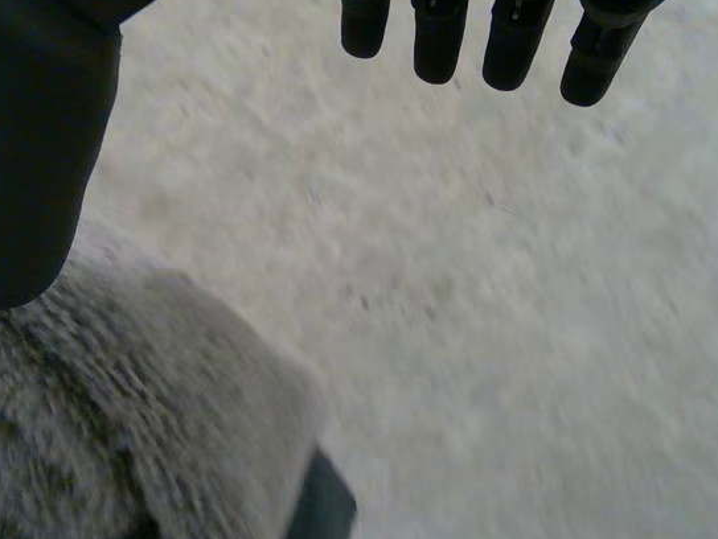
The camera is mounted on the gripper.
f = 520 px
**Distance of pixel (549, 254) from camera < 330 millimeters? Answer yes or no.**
No.

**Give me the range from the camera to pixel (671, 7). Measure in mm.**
Estimated at 579 millimeters.

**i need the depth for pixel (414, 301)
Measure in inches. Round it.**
The camera is 23 inches from pixel (414, 301).

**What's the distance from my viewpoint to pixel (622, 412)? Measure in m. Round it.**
That's 0.61 meters.

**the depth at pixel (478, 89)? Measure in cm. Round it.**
58 centimeters or so.

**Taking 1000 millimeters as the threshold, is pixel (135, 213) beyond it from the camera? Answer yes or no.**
No.

